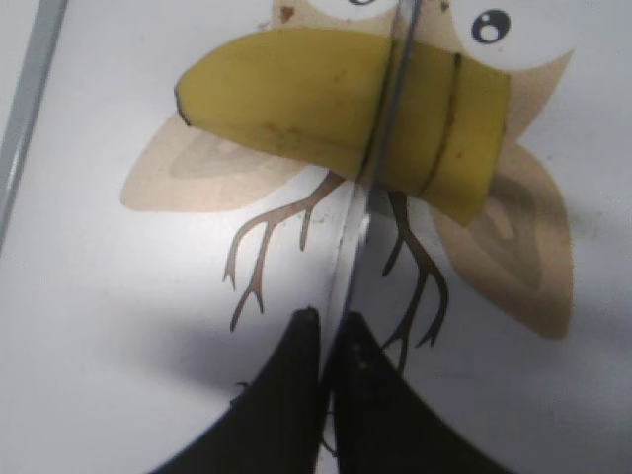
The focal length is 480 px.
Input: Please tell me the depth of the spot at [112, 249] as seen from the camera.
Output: 15 centimeters
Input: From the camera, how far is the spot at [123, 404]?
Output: 15 centimeters
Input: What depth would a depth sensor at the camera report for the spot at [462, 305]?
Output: 15 centimeters
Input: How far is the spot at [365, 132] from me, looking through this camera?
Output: 12 centimeters
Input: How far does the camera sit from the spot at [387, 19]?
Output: 14 centimeters
